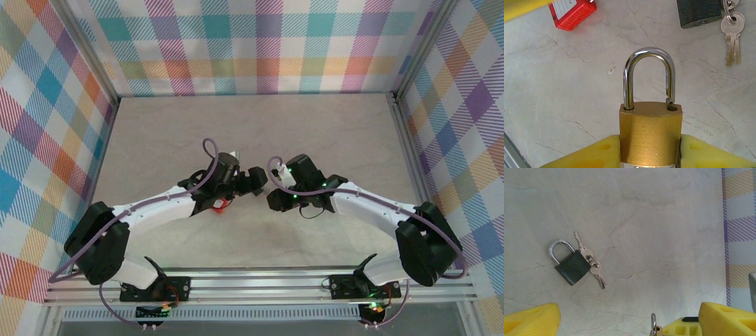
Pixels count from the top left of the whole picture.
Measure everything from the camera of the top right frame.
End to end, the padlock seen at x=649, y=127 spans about 46 millimeters.
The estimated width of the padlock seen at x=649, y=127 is 24 millimeters.
